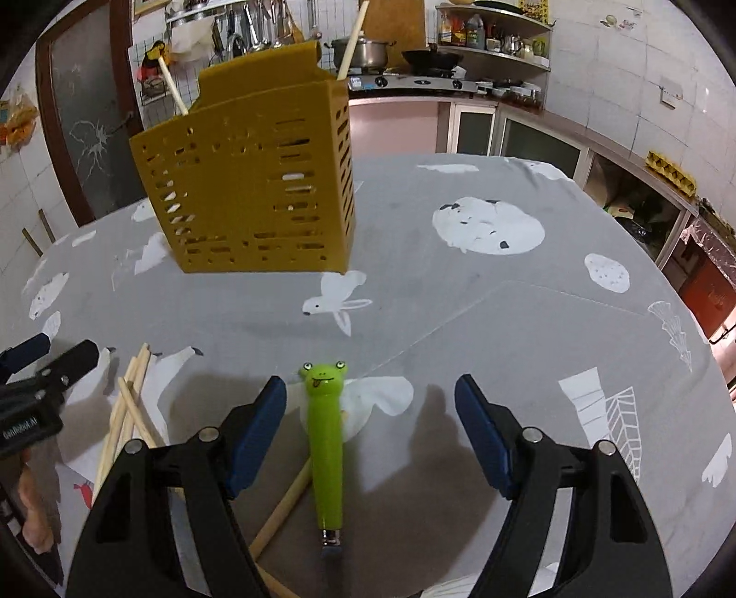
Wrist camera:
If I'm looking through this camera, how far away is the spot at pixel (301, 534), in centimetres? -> 9.0 cm, roughly.
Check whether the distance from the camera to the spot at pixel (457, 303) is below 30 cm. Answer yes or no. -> Yes
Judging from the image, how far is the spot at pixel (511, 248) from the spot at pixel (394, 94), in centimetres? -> ~105.8 cm
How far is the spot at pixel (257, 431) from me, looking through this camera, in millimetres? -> Roughly 77 mm.
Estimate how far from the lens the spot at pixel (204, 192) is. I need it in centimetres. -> Close to 15.6 cm.
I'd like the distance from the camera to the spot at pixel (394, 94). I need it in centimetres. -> Looks like 91.4 cm.
